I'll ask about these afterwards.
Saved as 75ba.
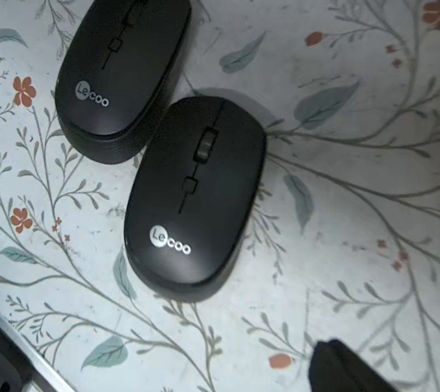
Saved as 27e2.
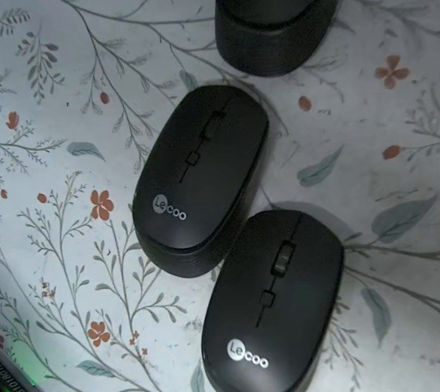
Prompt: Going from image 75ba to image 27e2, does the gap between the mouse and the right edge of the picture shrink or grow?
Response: shrink

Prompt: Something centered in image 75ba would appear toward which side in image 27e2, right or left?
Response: right

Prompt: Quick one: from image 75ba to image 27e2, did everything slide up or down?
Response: down

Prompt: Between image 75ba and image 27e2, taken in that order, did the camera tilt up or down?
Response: up

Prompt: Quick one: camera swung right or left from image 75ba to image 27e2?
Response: left

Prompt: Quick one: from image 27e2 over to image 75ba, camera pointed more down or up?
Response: down

